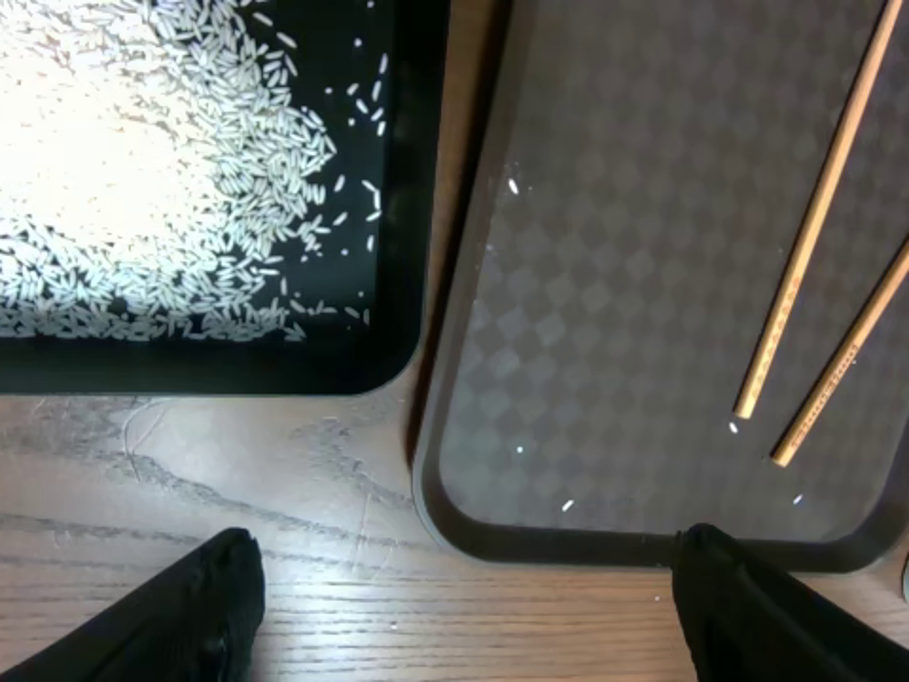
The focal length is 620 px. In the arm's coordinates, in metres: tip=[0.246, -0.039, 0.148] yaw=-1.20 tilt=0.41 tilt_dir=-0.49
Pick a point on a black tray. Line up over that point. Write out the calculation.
Black tray: pixel (351, 358)
Where the gripper would land: (346, 371)
Offset right in the image ~ 0.004 m
Offset up in the image ~ -0.001 m
Image right, in the arm's axes = (cos(yaw), sin(yaw)) = (cos(-1.20), sin(-1.20)) = (0.362, -0.932)
Image up, in the arm's axes = (-sin(yaw), cos(yaw)) = (0.932, 0.362)
Move = offset right * image right + offset up * image up = 0.004 * (0.362, -0.932) + (-0.001) * (0.932, 0.362) = (0.001, -0.004) m
Goal = tip + move = (0.246, -0.039) + (0.001, -0.004) = (0.247, -0.043) m
Length of the move = sqrt(0.001**2 + (-0.004)**2) = 0.004 m
Lined up before moving (within 0.02 m)? 0.004 < 0.02, so yes
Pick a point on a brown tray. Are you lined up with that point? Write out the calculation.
Brown tray: pixel (671, 101)
Where the gripper would land: (346, 371)
Offset right in the image ~ 0.140 m
Offset up in the image ~ 0.102 m
Image right, in the arm's axes = (cos(yaw), sin(yaw)) = (cos(-1.20), sin(-1.20)) = (0.362, -0.932)
Image up, in the arm's axes = (-sin(yaw), cos(yaw)) = (0.932, 0.362)
Move = offset right * image right + offset up * image up = 0.140 * (0.362, -0.932) + 0.102 * (0.932, 0.362) = (0.146, -0.094) m
Goal = tip + move = (0.246, -0.039) + (0.146, -0.094) = (0.392, -0.133) m
Length of the move = sqrt(0.146**2 + (-0.094)**2) = 0.174 m
Lined up (within 0.02 m)? 0.174 >= 0.02, so no
